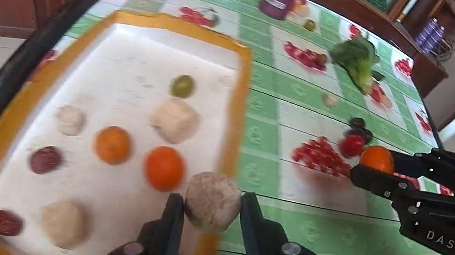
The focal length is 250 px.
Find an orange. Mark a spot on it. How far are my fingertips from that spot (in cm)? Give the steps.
Where the fingertips would meet: at (210, 201), depth ≈ 13.1 cm
Orange: at (164, 164), depth ≈ 19.3 cm
Forward = object depth − fingertip depth = 19.3 − 13.1 = 6.2 cm
Right of the fingertips ≈ -3.5 cm
Down from the fingertips ≈ -1.2 cm
Total distance = √(forward² + right² + down²) = √(6.2² + (-3.5)² + (-1.2)²) = 7.2 cm
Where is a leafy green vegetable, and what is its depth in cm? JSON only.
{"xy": [355, 55], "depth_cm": 39.6}
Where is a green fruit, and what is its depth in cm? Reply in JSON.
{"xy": [183, 86], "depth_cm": 25.9}
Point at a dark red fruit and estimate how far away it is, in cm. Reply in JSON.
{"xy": [6, 222], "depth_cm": 13.8}
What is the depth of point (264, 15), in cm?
45.8
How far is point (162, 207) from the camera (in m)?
0.200
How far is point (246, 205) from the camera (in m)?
0.106
